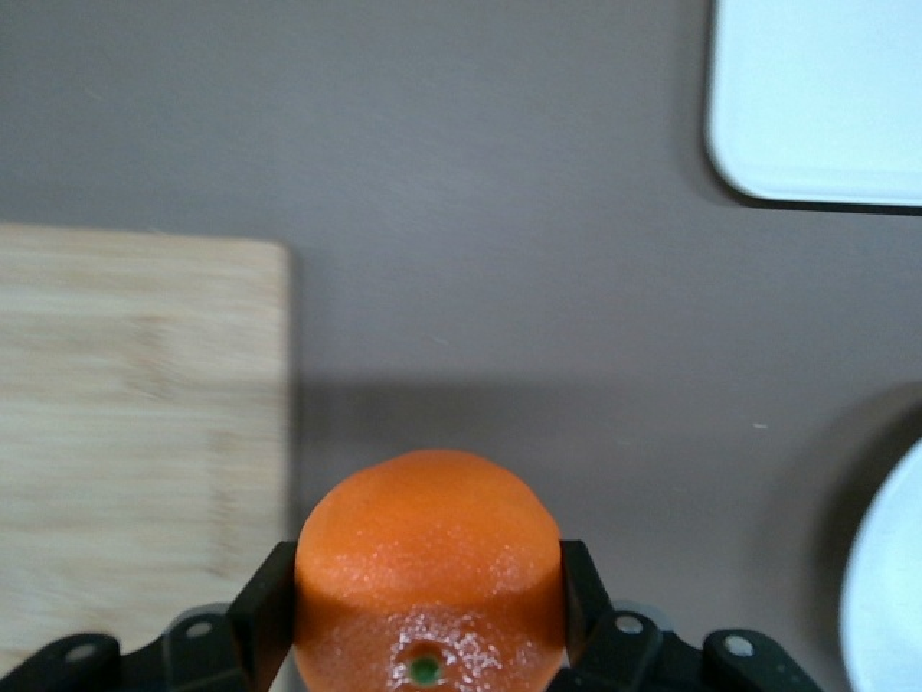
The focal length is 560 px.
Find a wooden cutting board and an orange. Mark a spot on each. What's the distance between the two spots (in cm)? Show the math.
Wooden cutting board: at (146, 339), depth ~ 23.7 cm
Orange: at (430, 580), depth ~ 12.7 cm
Gap in the image plane ~ 14.1 cm
Depth gap = 23.7 - 12.7 = 11.0 cm
Distance = sqrt(gap in the image plane**2 + depth gap**2) = sqrt(14.1**2 + 11.0**2) = 17.9 cm
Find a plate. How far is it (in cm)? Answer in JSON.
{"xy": [882, 590], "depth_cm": 30.2}
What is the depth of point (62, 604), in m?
0.245
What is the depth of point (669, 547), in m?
0.292
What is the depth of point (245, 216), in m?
0.249
